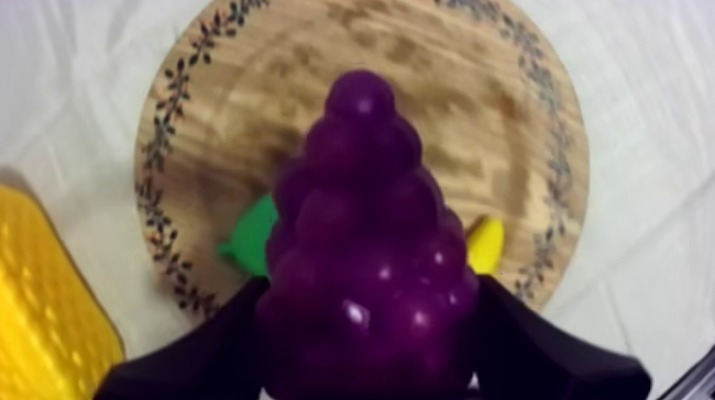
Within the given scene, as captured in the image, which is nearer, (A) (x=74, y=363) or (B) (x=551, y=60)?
(A) (x=74, y=363)

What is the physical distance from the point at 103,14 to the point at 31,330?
245 mm

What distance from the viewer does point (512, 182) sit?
0.942 feet

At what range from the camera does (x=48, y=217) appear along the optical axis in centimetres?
28.6

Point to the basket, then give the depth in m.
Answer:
(34, 312), 0.191 m

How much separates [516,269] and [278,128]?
194 millimetres

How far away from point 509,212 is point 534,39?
12.8 centimetres

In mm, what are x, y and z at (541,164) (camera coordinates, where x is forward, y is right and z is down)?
(283, 131, -26)

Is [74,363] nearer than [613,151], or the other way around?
[74,363]

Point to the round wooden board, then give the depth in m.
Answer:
[364,43], 0.281 m

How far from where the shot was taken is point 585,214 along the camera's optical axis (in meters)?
0.289

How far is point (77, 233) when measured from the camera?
28.8 centimetres

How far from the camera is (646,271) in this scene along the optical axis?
0.295m

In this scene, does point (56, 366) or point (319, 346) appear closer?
point (319, 346)

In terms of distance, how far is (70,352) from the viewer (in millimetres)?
202

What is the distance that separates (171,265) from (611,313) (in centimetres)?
34.5

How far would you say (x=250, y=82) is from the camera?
0.920 ft

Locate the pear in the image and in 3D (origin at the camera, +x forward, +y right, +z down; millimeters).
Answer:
(253, 235), at (243, -60, 21)

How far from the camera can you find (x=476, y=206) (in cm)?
28.9

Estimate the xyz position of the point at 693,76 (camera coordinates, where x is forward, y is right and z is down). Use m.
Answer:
(0.286, 0.306, -0.114)
